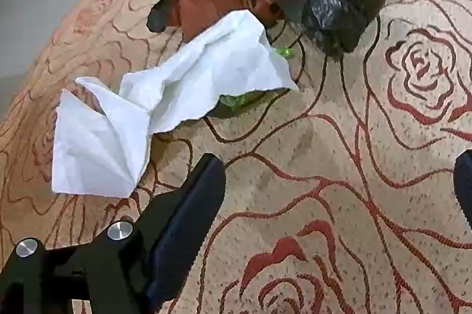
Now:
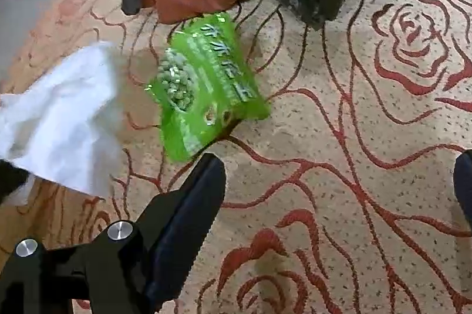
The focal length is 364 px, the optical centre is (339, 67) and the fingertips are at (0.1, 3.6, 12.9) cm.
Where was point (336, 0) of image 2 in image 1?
[355, 35]
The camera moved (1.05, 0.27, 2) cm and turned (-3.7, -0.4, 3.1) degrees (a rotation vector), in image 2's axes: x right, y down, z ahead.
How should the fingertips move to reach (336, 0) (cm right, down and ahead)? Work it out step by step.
Match in image 1: (355, 35)
Lens distortion: small
Corrected for the turn = (355, 35) rotated by (3.7, 0.4, -3.1) degrees = (355, 10)
Disparity in x = 355 − 336 = 19 px
Pixels from centre = 355 − 339 = 16 px
Depth = (focal length × move right − pixels from centre × move ahead) / disparity = (364 × 1.05 − 16 × 2) / 19 = (382.2 − 32) / 19 = 350.2 / 19 = 18.4 cm
Right of the camera = (x − centre x) × depth / focal length = (336 − 339) × 18.4 / 364 = -0.2 cm
Down from the camera = (y − centre y) × depth / focal length = (0 − 67) × 18.4 / 364 = -3.4 cm
Offset = (right, down, depth) − fingertips = (-0.2, -3.4, 18.4) − (0.1, 3.6, 12.9) = (-0.3, -7.0, 5.5) cm
Is that point where the fingertips would close? no
